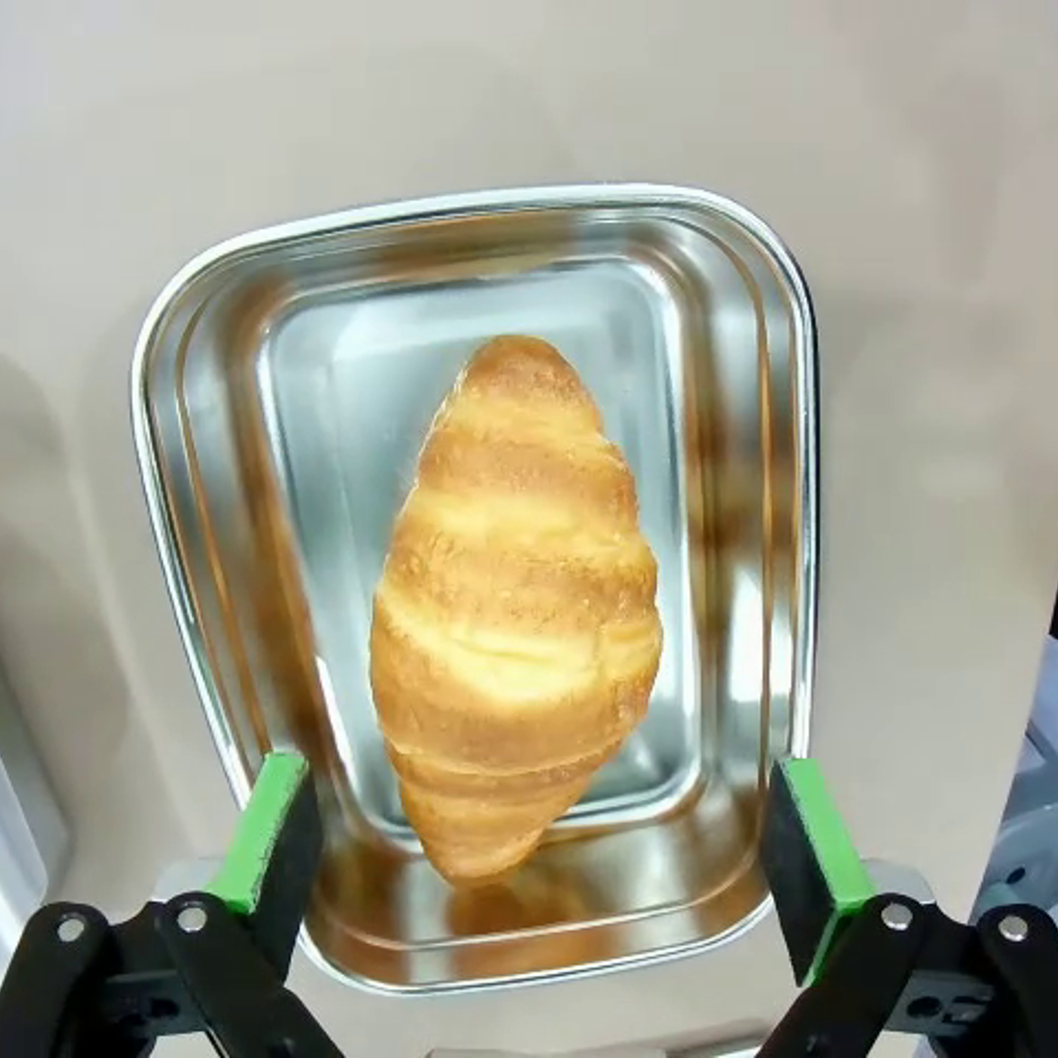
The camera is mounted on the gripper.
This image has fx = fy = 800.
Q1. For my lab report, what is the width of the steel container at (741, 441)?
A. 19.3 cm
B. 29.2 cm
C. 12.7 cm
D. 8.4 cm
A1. C

